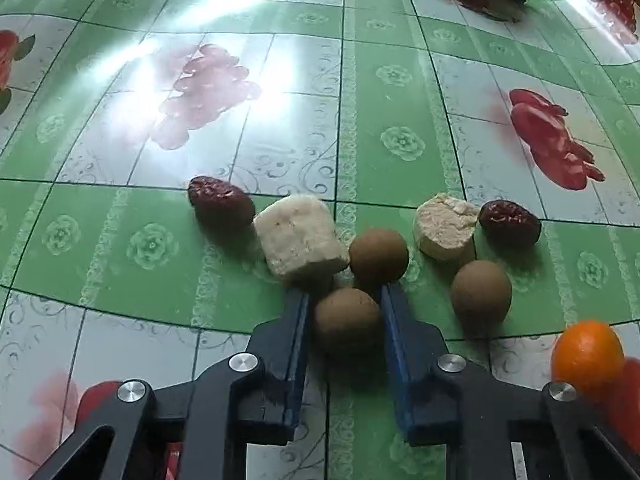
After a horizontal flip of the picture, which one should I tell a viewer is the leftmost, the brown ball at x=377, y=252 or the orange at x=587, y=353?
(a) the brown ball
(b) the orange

b

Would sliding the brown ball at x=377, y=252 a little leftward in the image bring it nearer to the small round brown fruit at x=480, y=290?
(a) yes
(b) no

b

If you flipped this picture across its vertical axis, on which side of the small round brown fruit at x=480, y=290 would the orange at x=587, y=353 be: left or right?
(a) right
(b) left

b

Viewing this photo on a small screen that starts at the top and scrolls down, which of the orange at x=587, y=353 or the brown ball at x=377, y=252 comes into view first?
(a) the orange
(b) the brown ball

b

